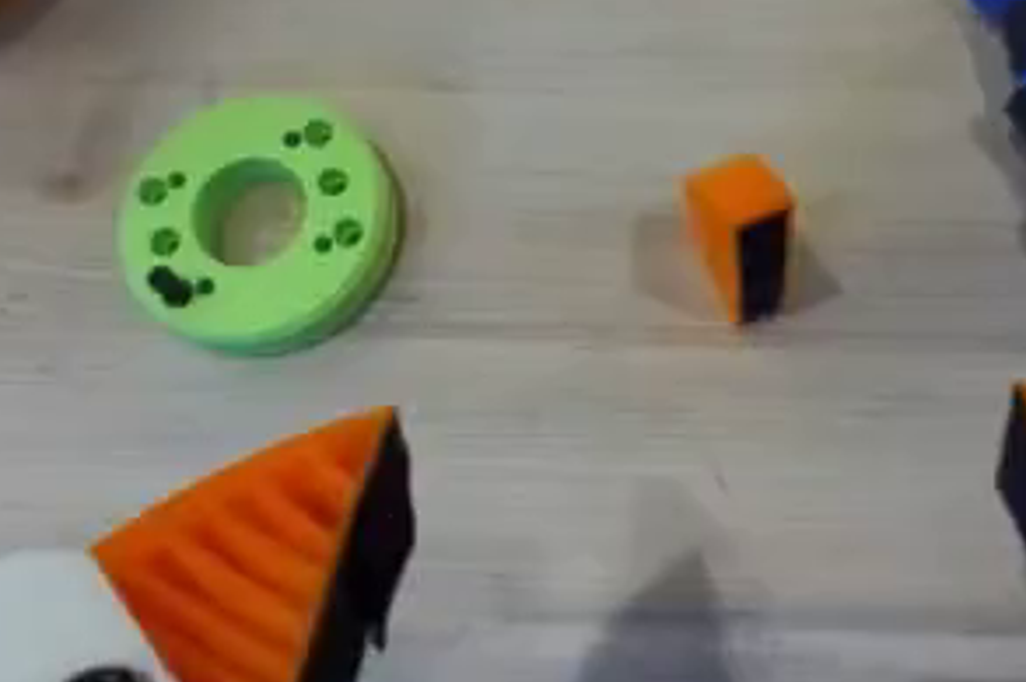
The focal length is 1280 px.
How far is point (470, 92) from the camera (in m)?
0.45
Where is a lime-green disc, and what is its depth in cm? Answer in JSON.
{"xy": [264, 306], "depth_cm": 41.0}
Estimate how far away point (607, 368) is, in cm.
41.9
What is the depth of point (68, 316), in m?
0.43
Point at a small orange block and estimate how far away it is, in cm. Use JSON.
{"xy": [737, 194], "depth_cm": 34.8}
